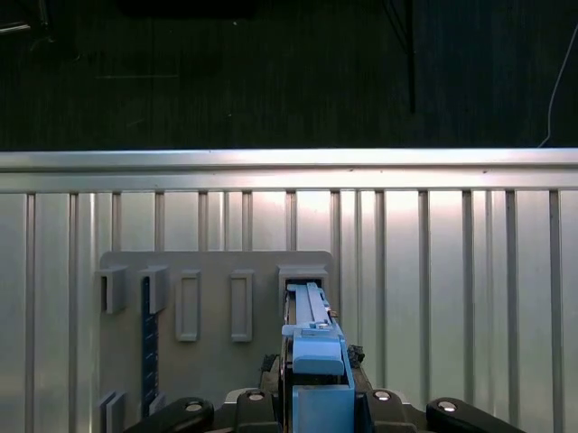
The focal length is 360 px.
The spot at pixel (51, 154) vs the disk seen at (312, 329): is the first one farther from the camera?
Yes
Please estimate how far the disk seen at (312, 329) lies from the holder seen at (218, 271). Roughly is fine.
About 17 cm
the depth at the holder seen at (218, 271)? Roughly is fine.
About 31 cm
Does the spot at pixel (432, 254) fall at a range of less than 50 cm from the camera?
Yes
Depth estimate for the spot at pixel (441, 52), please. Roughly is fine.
About 116 cm
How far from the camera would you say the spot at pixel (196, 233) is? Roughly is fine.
About 32 cm
